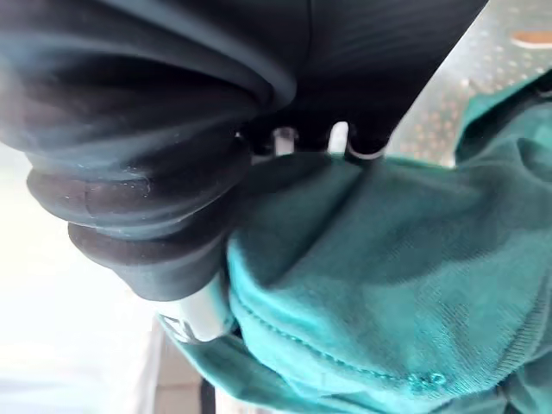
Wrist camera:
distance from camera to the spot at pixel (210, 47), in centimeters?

The spot at pixel (210, 47) sits about 4.7cm away.

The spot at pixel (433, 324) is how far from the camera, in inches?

The depth is 2.6in.

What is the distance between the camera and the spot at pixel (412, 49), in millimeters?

It's roughly 62mm from the lens.

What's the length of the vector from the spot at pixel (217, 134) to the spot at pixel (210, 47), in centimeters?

Straight line: 1.7cm.

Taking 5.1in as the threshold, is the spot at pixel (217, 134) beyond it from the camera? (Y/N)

N

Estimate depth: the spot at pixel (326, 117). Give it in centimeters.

It's 8.0cm away.

